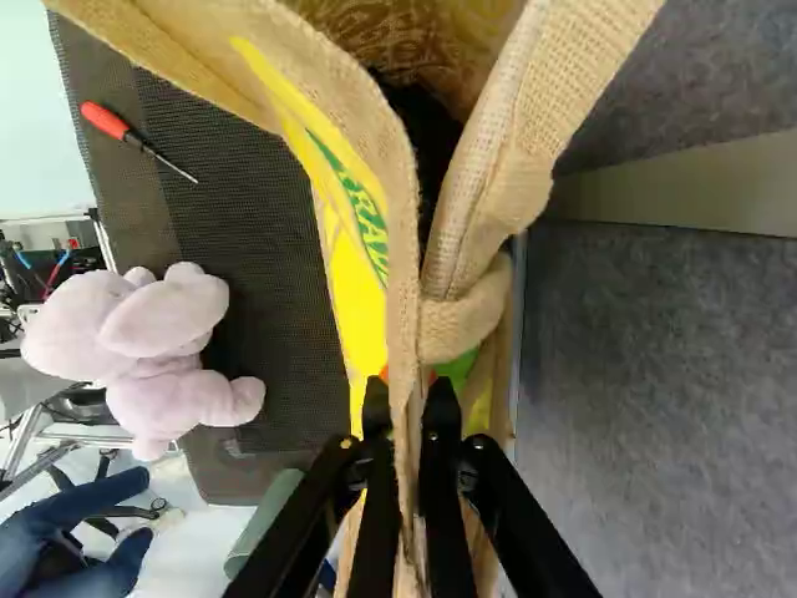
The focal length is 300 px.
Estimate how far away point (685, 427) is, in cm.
16.9
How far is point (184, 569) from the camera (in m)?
1.633
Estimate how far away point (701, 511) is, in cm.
15.8
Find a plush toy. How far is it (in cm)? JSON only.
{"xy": [131, 333], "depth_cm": 32.4}
